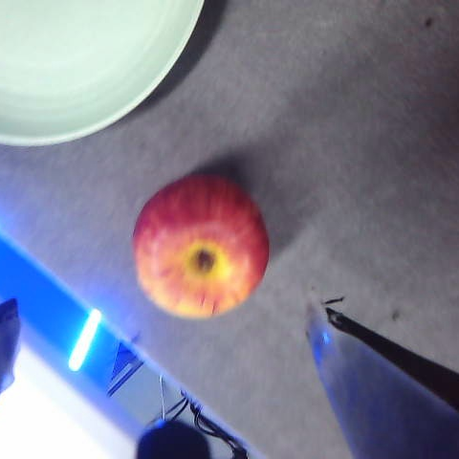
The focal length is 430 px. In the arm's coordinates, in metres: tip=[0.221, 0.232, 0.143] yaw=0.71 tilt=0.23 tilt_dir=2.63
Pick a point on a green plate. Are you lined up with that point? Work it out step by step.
Green plate: pixel (35, 67)
Spot straight below the gripper: (177, 257)
Error right in the image ≈ -0.088 m
Error up in the image ≈ 0.098 m
Image right, in the arm's axes = (cos(yaw), sin(yaw)) = (cos(0.71), sin(0.71)) = (0.758, 0.652)
Image up, in the arm's axes = (-sin(yaw), cos(yaw)) = (-0.652, 0.758)
Move = error right × image right + error up × image up = -0.088 × (0.758, 0.652) + 0.098 × (-0.652, 0.758) = (-0.131, 0.017) m
Target = tip + move = (0.221, 0.232) + (-0.131, 0.017) = (0.090, 0.249) m
Length of the move = √((-0.131)² + 0.017²) = 0.132 m
Lined up (within 0.02 m)? 0.132 ≥ 0.02, so no
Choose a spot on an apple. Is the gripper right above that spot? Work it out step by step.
Apple: pixel (202, 244)
Spot straight below the gripper: (177, 257)
Error right in the image ≈ 0.012 m
Error up in the image ≈ 0.006 m
Image right, in the arm's axes = (cos(yaw), sin(yaw)) = (cos(0.71), sin(0.71)) = (0.758, 0.652)
Image up, in the arm's axes = (-sin(yaw), cos(yaw)) = (-0.652, 0.758)
Move = error right × image right + error up × image up = 0.012 × (0.758, 0.652) + 0.006 × (-0.652, 0.758) = (0.005, 0.012) m
Target = tip + move = (0.221, 0.232) + (0.005, 0.012) = (0.226, 0.244) m
Length of the move = √(0.005² + 0.012²) = 0.013 m
Lined up (within 0.02 m)? 0.013 < 0.02, so yes
